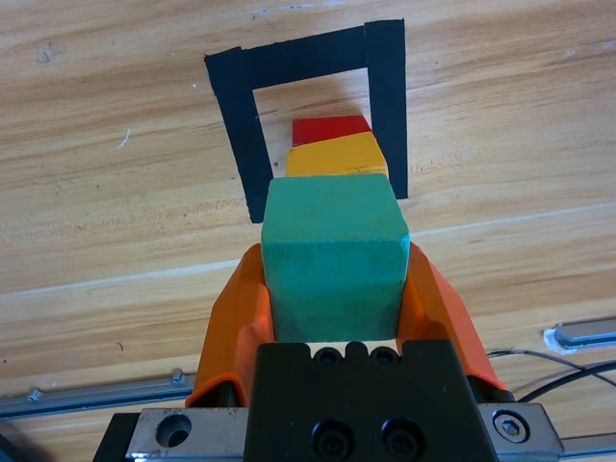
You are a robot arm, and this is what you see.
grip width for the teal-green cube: 4.1 cm
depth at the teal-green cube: 10.4 cm
